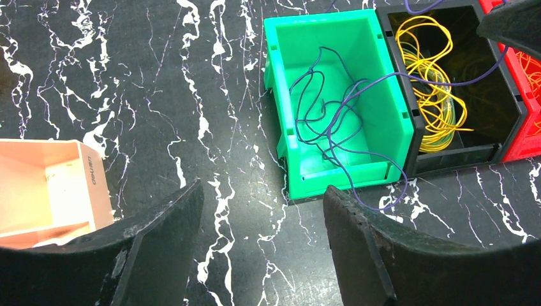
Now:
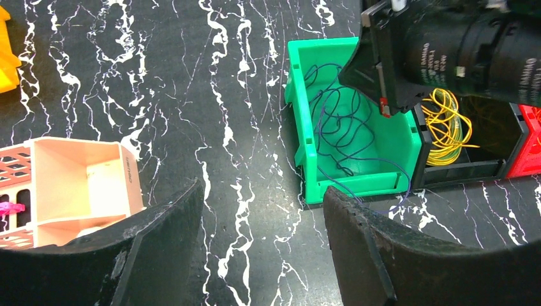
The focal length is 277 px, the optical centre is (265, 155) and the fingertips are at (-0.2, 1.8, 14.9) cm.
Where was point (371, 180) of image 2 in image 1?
[361, 170]
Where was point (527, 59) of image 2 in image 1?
out of view
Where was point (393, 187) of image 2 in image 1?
[383, 177]
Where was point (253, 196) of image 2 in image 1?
[233, 193]
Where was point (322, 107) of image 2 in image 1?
[305, 92]
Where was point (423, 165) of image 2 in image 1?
[415, 153]
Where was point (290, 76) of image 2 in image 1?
[268, 59]
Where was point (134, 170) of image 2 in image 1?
[99, 170]
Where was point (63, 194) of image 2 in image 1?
[17, 202]
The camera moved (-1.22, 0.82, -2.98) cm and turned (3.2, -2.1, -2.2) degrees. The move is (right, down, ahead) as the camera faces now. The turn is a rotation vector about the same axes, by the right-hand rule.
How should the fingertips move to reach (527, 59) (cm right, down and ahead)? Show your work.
Same point in image 1: out of view, so can't triangulate
Depth ~ 13.9 cm
Right of the camera ~ 13.3 cm
Down from the camera ~ -4.9 cm
Offset = (right, down, depth) - fingertips = (13.3, -4.9, 13.9) - (-0.2, 1.8, 14.9) = (13.5, -6.7, -1.0) cm
Is that point where the fingertips would close? no
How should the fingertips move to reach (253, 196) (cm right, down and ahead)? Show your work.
Same point in image 1: (233, 193)
Lens distortion: small
Corrected for the turn = (233, 193) rotated by (-3.2, 2.1, 2.2) degrees = (241, 208)
Shift in x = 241 - 253 = -12 px
Pixels from centre = 241 - 265 = -24 px
Depth = (focal length * move right - pixels from centre * move ahead) / shift = (277 * (-1.22) - (-24) * (-2.98)) / (-12) = (-337.94 - 71.52) / (-12) = -409.46 / (-12) = 34.1 cm
Right of the camera = (x - centre x) * depth / focal length = (253 - 265) * 34.1 / 277 = -1.5 cm
Down from the camera = (y - centre y) * depth / focal length = (196 - 155) * 34.1 / 277 = 5.0 cm
Offset = (right, down, depth) - fingertips = (-1.5, 5.0, 34.1) - (-0.2, 1.8, 14.9) = (-1.3, 3.2, 19.2) cm
Is that point where the fingertips would close? no
